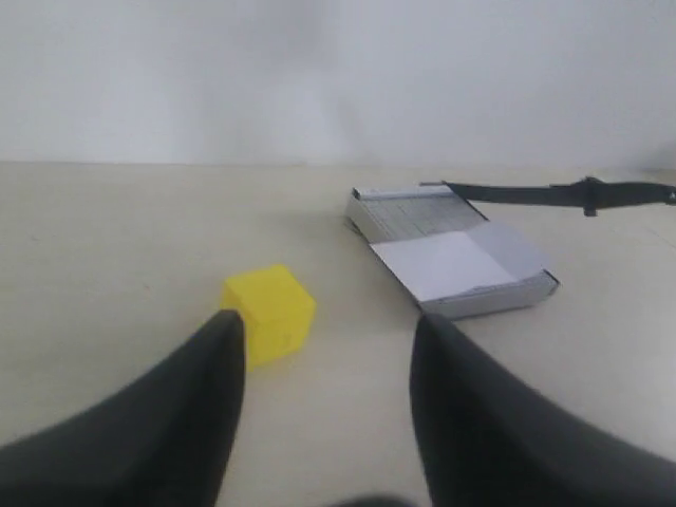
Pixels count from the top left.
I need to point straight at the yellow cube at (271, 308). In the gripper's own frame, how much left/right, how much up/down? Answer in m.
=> left 0.046; down 0.145
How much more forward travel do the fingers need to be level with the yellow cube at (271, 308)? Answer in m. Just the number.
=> 0.280
